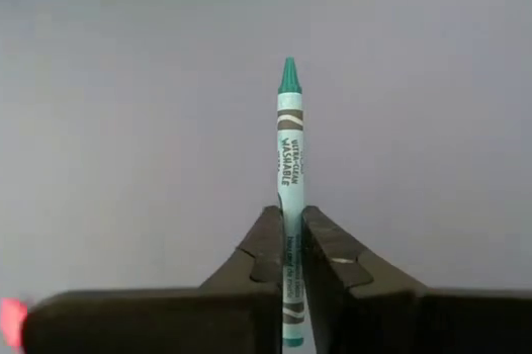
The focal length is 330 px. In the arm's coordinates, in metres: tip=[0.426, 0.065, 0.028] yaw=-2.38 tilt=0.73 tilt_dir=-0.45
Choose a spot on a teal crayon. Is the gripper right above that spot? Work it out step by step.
Teal crayon: pixel (289, 142)
Where the gripper would land: (309, 236)
Error right in the picture ≈ 0.002 m
Error up in the picture ≈ 0.026 m
Picture right, in the arm's axes = (cos(yaw), sin(yaw)) = (cos(-2.38), sin(-2.38)) = (-0.724, -0.690)
Picture up, in the arm's axes = (-sin(yaw), cos(yaw)) = (0.690, -0.724)
Move = error right × picture right + error up × picture up = 0.002 × (-0.724, -0.690) + 0.026 × (0.690, -0.724) = (0.016, -0.020) m
New position = tip + move = (0.426, 0.065) + (0.016, -0.020) = (0.442, 0.045) m
Length of the move = √(0.016² + (-0.020)²) = 0.026 m
Lined up (within 0.02 m)? 0.026 ≥ 0.02, so no
